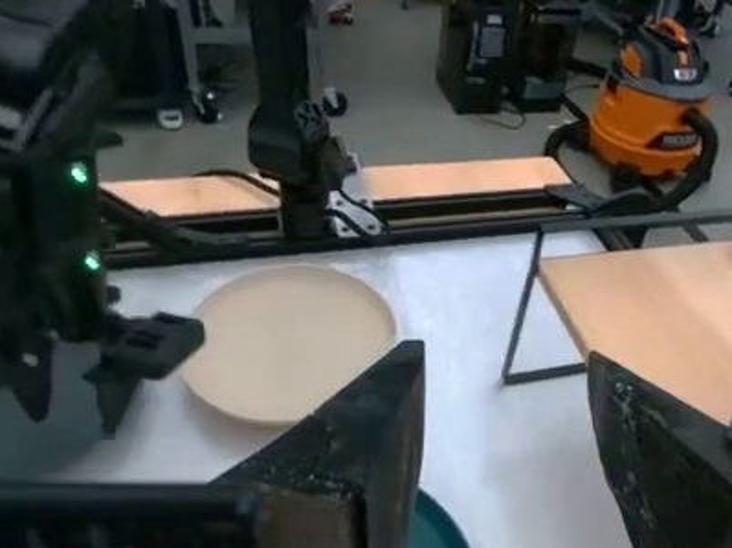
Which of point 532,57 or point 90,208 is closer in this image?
point 90,208

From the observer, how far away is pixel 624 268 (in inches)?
17.38

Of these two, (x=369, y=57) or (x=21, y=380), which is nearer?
(x=21, y=380)

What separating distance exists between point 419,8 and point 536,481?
408.9cm

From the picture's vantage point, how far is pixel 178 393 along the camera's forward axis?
0.537 metres

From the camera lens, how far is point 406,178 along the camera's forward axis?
0.801 m

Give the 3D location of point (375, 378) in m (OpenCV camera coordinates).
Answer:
(0.002, 0.015, 0.089)

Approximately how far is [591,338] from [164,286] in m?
0.439

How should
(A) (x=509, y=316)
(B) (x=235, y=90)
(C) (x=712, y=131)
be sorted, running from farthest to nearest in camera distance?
(B) (x=235, y=90)
(C) (x=712, y=131)
(A) (x=509, y=316)

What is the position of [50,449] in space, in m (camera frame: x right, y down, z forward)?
(-0.241, 0.136, 0.494)

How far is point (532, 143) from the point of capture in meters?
2.634

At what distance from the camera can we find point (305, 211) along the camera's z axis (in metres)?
0.667

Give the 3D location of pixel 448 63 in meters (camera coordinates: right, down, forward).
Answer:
(0.426, -1.075, 2.961)

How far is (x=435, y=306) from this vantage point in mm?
619

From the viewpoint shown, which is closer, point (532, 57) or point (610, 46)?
point (532, 57)

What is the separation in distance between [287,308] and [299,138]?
169mm

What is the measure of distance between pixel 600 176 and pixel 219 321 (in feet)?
7.117

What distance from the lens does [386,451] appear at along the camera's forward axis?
0.071 meters

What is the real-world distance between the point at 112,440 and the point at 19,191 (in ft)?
0.796

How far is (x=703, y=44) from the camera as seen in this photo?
3.495 meters

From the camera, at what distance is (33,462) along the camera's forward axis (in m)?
0.486

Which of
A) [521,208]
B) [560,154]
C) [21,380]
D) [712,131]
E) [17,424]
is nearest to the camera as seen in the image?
[21,380]

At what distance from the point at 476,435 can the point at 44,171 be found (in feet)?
1.202
